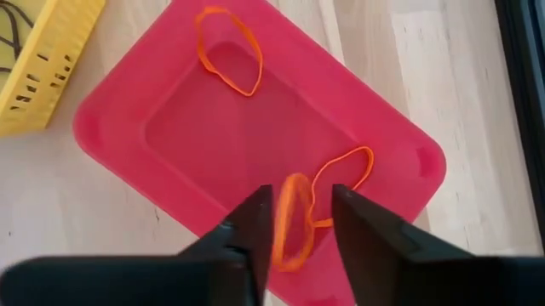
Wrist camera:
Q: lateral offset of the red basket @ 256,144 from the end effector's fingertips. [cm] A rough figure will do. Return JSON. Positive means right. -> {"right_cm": -2}
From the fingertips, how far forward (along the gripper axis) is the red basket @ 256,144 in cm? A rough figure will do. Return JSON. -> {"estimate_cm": 11}
